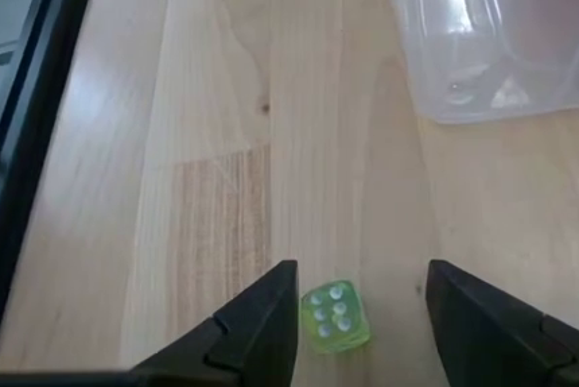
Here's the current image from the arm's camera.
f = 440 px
How much should the claw move across and up or down to aim at the tiny green die? Use inches.
left 0.4 inches, down 0.3 inches
How far does the camera sit from the tiny green die?
A) 2.6 inches B) 4.4 inches
B)
